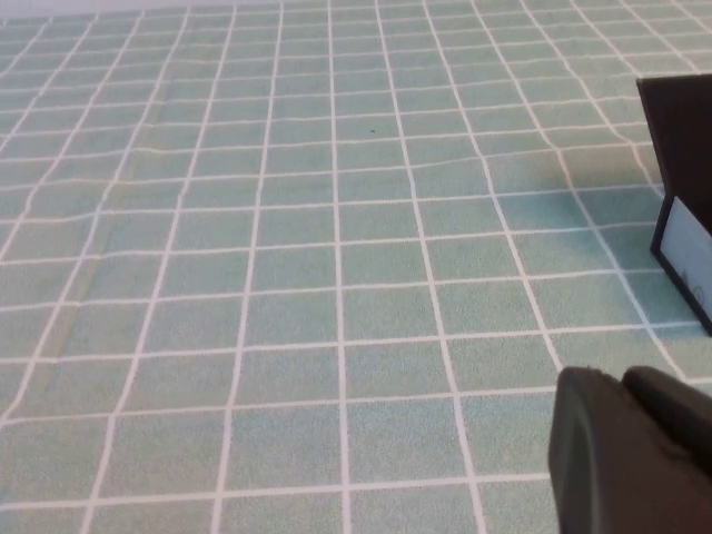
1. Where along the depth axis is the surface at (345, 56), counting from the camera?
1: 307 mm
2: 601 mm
2: 601 mm
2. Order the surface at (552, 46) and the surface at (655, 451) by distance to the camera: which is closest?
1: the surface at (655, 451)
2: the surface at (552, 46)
1: the surface at (655, 451)
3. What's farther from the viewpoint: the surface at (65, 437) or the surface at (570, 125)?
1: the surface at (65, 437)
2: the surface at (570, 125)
2: the surface at (570, 125)
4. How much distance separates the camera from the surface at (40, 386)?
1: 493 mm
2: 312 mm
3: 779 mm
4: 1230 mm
2: 312 mm
